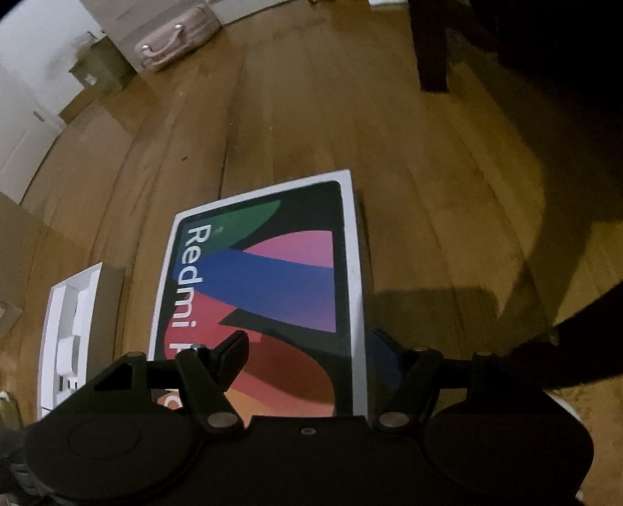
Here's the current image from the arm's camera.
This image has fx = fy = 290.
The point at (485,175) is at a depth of 8 inches.
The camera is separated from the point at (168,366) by 3 inches.
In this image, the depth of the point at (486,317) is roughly 6 inches.
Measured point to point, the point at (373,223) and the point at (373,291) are 2 inches apart.
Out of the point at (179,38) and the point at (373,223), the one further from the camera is the point at (179,38).
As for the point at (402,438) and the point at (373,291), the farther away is the point at (373,291).
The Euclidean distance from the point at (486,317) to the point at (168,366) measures 7 inches.
